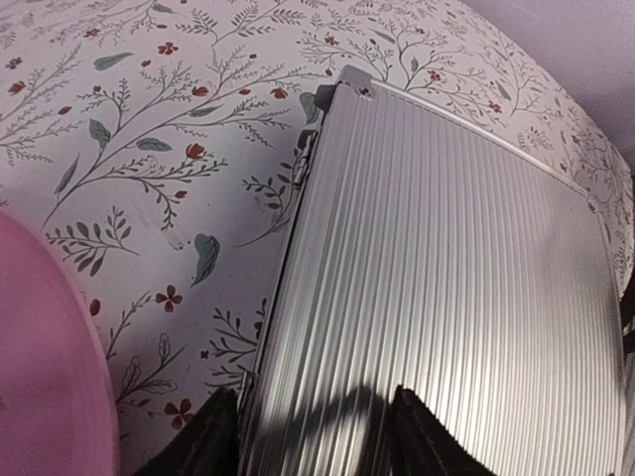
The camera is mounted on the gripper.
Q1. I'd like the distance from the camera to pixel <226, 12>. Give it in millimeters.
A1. Somewhere near 256 millimeters.

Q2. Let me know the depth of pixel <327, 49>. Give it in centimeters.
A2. Depth: 26.4 centimeters.

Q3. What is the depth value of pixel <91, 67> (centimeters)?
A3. That's 19.4 centimeters.

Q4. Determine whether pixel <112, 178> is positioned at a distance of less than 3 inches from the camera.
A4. Nope.

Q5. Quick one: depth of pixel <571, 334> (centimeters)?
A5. Maybe 12.8 centimeters.

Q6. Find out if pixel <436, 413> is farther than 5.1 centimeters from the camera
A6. Yep.

